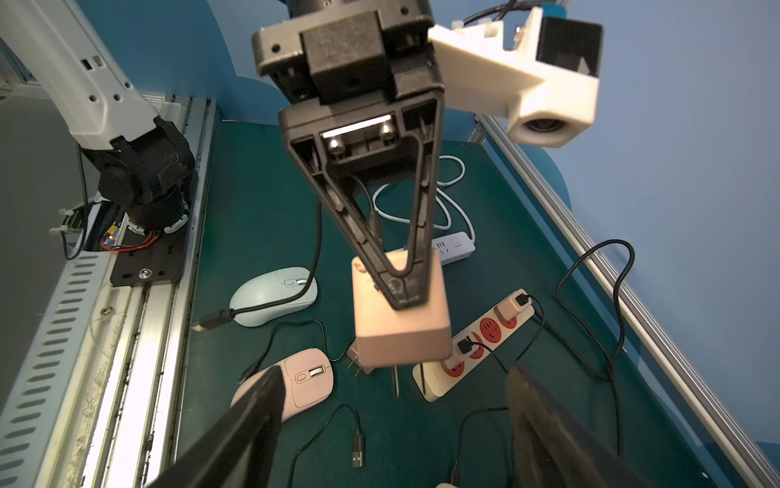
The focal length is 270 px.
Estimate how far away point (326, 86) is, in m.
0.10
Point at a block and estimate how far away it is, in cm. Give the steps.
Pixel: (401, 330)
Opposite edges: (354, 314), (447, 305)
Apparent size = √((447 − 354)² + (314 − 305)²) = 93 px
Real size ≈ 4.0 cm
Depth = focal length × real size ÷ apparent size = 270 × 4.0 ÷ 93 = 11.6 cm
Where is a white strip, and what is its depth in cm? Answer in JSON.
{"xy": [453, 245], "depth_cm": 54.2}
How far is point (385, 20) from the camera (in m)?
0.10
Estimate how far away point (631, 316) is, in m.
0.50
